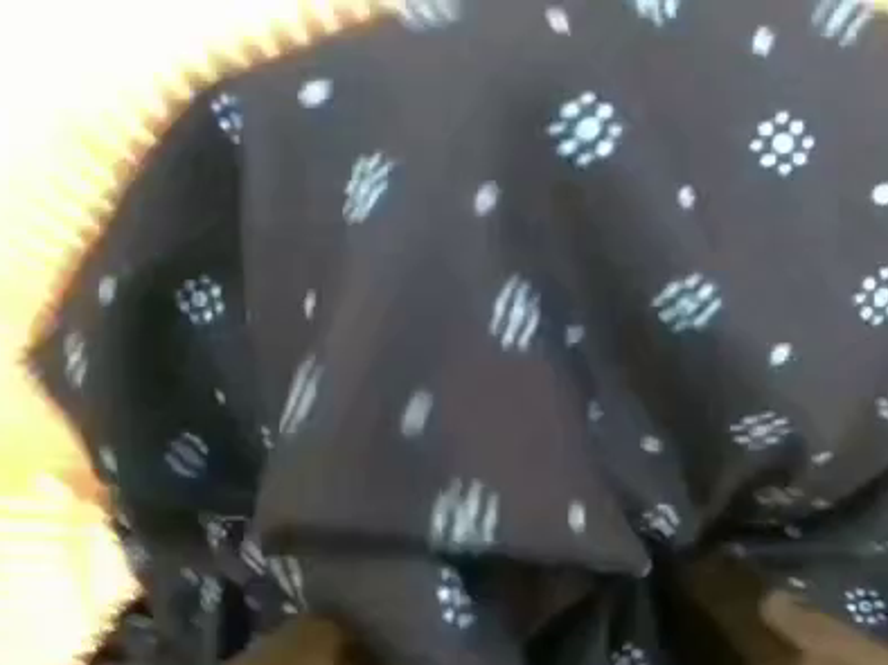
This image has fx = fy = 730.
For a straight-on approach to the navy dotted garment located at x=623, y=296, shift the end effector 10 millimeters right and 38 millimeters up.
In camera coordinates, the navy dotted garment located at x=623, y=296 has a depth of 85 millimeters.
